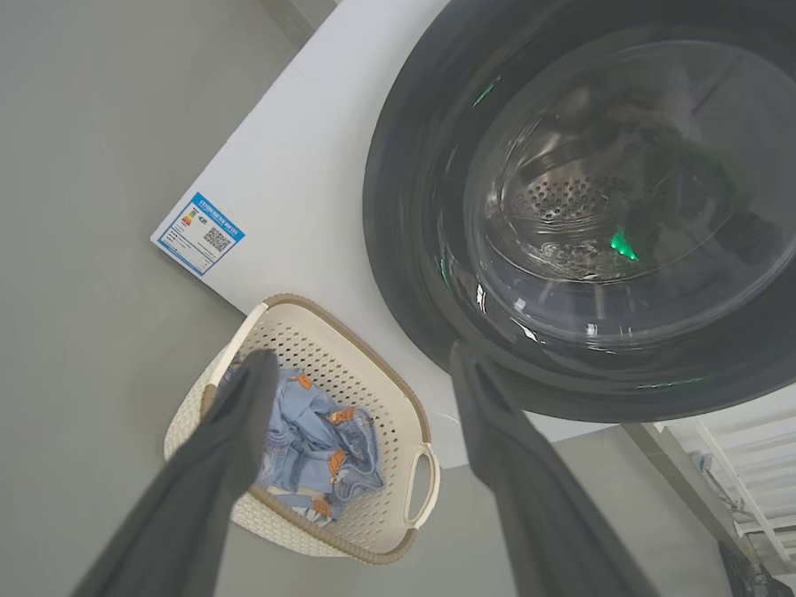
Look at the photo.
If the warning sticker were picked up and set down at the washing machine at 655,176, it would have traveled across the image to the right.
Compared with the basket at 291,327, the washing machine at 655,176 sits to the right in the photo.
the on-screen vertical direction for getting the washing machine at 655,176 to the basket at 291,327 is down
